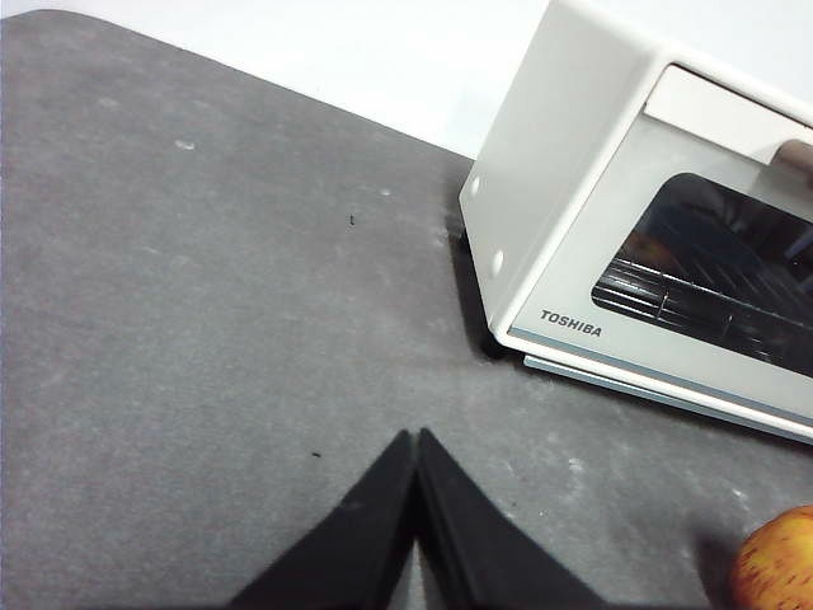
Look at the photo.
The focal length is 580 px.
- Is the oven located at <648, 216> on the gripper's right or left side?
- right
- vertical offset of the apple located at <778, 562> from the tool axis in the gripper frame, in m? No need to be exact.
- down 0.13 meters
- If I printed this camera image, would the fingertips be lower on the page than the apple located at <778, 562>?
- no
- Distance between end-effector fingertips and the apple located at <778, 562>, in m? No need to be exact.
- 0.23 meters
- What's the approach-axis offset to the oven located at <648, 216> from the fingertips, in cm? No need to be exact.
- 20 centimeters
